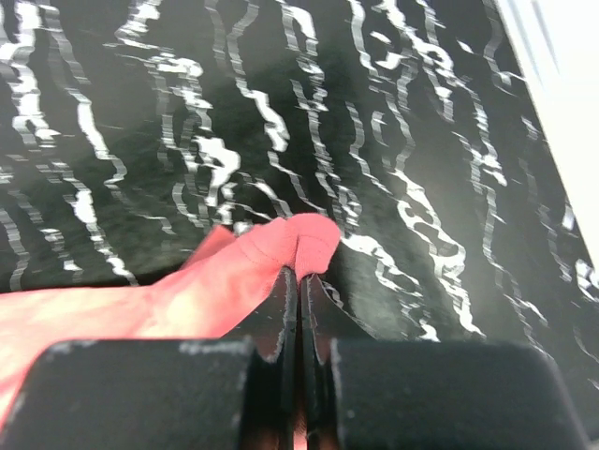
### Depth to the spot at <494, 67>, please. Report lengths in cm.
The depth is 29.8 cm.

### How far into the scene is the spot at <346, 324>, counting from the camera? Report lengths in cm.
About 8.9 cm.

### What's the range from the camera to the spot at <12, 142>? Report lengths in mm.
I'd say 307 mm.

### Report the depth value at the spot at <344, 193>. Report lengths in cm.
Its depth is about 31.0 cm.

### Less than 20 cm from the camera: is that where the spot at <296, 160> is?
No

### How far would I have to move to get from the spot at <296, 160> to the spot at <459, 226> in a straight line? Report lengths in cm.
I get 14.9 cm.

